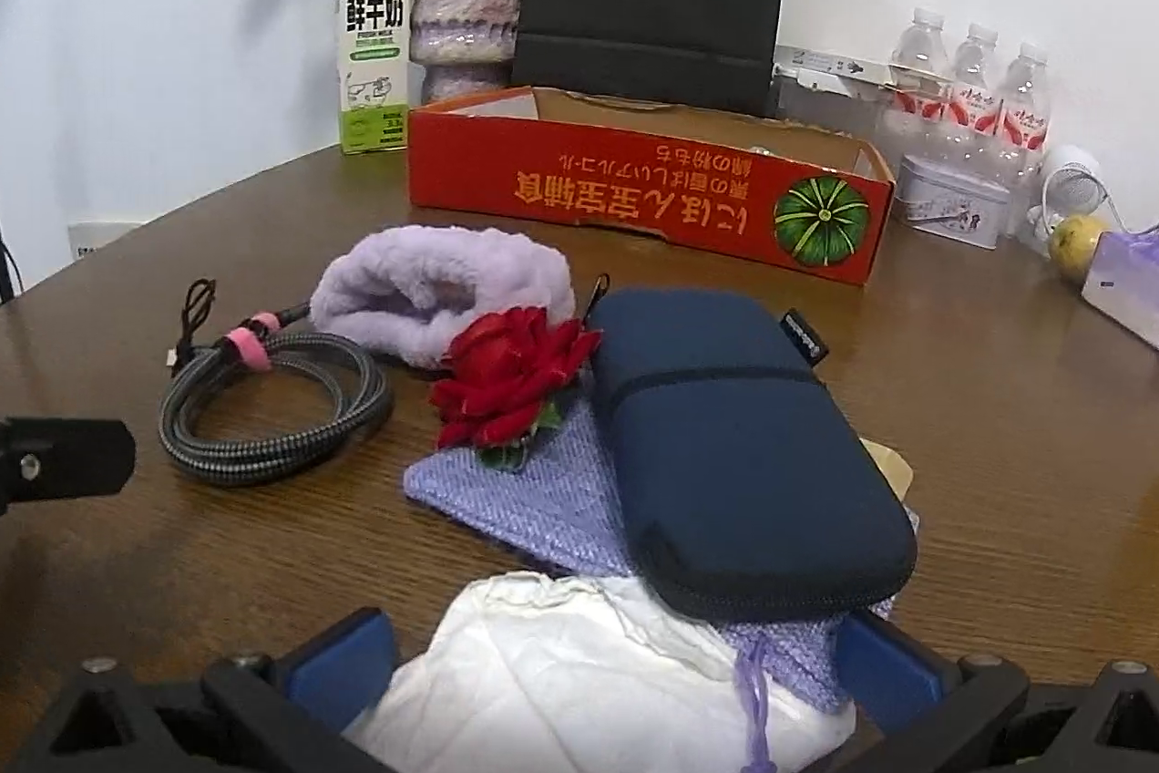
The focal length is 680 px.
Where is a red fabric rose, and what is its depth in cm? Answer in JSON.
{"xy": [512, 374], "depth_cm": 19.9}
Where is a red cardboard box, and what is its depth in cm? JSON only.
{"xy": [652, 196], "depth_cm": 40.0}
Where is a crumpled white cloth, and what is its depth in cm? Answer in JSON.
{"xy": [589, 695], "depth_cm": 11.8}
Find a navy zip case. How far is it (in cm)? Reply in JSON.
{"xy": [743, 438], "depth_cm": 16.6}
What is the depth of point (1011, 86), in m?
0.55
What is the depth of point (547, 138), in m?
0.39
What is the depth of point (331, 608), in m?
0.16
